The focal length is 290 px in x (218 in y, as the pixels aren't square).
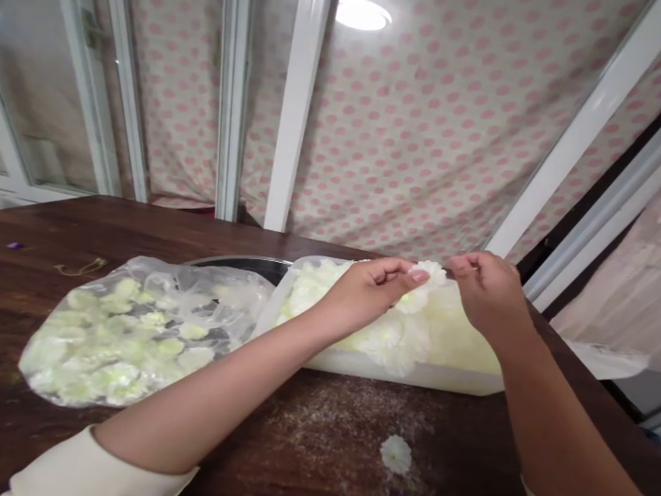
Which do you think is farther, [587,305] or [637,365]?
[587,305]

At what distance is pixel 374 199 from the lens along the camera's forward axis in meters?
0.799

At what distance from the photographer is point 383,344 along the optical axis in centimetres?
30.6

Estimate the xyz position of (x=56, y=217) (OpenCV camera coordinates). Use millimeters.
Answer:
(-586, -85, 674)

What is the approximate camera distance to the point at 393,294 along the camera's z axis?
0.768 ft

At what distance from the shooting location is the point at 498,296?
0.819 feet

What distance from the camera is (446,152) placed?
69.2 centimetres

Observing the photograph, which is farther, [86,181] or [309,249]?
[86,181]

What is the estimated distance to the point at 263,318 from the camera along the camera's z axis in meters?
0.373

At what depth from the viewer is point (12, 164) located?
2.977 feet

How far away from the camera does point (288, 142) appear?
2.282ft

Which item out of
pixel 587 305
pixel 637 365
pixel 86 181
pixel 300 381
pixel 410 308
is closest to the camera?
pixel 410 308

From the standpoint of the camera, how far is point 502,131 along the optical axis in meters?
0.654

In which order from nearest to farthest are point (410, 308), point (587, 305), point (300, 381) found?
point (410, 308) < point (300, 381) < point (587, 305)

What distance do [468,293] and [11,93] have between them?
4.125 ft

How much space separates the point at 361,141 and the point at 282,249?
42.6cm

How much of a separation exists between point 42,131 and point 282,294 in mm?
1044

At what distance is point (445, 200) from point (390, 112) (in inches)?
12.35

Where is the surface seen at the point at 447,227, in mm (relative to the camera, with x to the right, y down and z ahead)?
(328, -74, 794)

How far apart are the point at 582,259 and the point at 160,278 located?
0.891m

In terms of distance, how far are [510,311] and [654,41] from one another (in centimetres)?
74.1

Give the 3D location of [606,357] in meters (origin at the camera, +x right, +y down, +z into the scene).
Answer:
(0.613, 0.323, 0.597)

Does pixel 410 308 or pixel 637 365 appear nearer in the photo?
pixel 410 308
